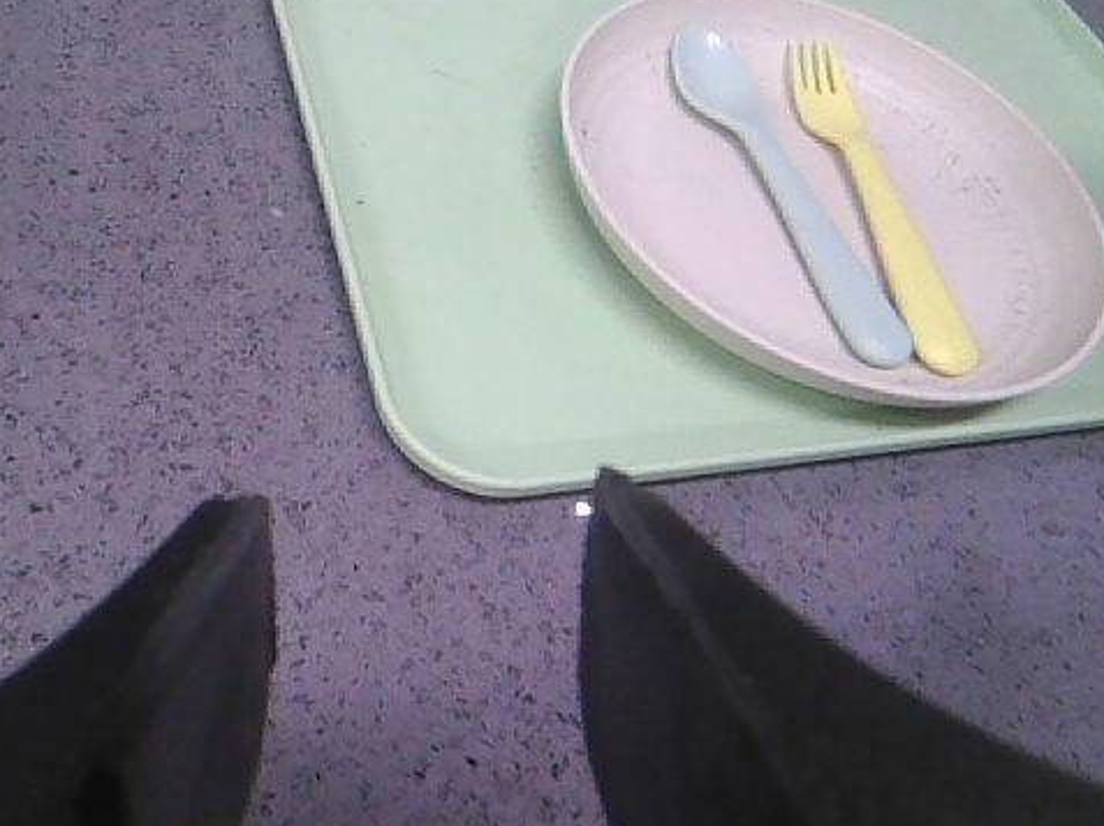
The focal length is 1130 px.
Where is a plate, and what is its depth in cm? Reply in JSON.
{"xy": [670, 186], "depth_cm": 40.9}
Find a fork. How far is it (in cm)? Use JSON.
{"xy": [829, 112], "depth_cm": 45.2}
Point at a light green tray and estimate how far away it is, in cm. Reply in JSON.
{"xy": [526, 364], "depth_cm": 34.6}
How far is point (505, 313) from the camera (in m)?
0.357
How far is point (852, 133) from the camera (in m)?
0.447
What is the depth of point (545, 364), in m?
0.347
